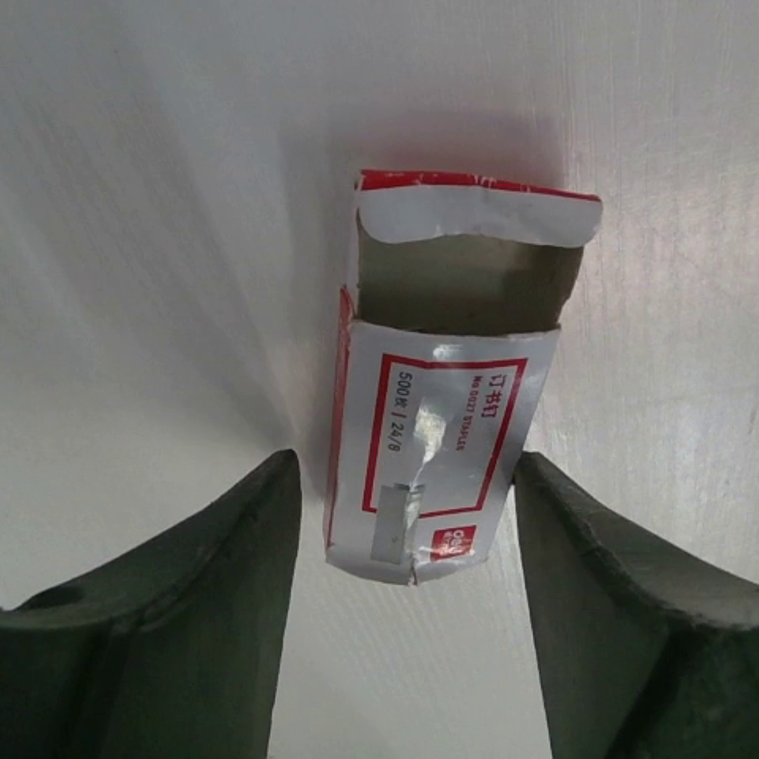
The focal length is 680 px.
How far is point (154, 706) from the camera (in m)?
0.07
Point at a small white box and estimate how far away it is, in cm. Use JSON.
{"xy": [468, 241], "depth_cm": 11.2}
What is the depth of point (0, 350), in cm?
13.5
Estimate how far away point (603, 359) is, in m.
0.14
